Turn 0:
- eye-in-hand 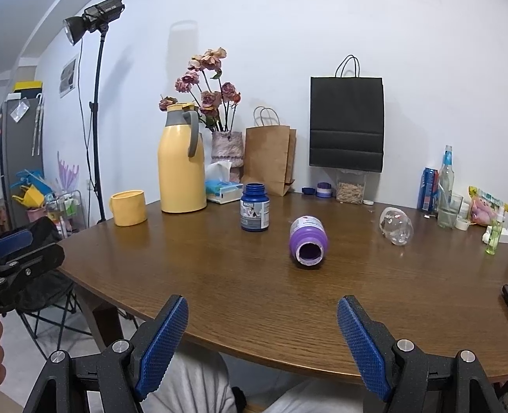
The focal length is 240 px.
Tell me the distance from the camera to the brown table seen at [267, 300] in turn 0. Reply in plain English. That's 29.4cm.
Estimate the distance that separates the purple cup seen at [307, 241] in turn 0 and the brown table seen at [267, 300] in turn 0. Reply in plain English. That's roughly 10.8cm.
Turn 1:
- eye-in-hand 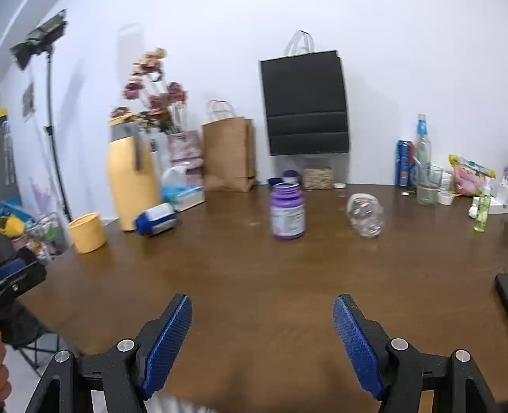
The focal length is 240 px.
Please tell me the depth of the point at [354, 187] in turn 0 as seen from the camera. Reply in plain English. Its depth is about 78.5cm.
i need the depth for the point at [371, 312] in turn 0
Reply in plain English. The point at [371, 312] in turn 0 sits about 25.4cm away.
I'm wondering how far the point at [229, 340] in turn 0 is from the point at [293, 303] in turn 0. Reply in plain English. Roughly 9.9cm in a straight line.
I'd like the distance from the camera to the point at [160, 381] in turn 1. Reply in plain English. Approximately 6.4cm.
